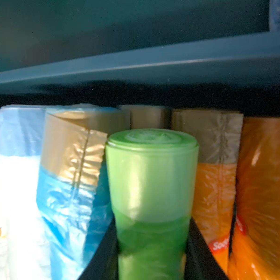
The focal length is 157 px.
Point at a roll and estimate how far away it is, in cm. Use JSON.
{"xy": [151, 175], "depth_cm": 6.4}
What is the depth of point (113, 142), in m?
0.069
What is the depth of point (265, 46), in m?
0.053
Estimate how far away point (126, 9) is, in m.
0.147
